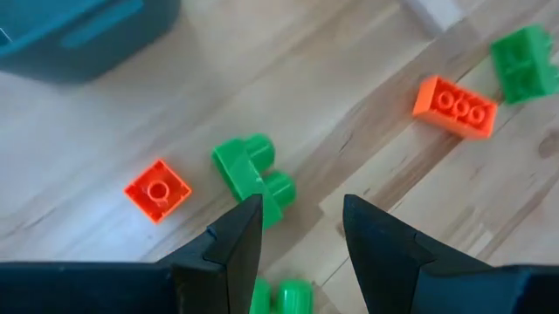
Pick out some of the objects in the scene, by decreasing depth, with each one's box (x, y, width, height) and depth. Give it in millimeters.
1. green toy block: [492, 25, 67, 80], 252 mm
2. orange toy block: [413, 76, 85, 64], 236 mm
3. green toy block: [212, 133, 84, 96], 189 mm
4. orange toy block: [124, 160, 67, 63], 188 mm
5. blue plastic bin: [0, 0, 181, 83], 143 mm

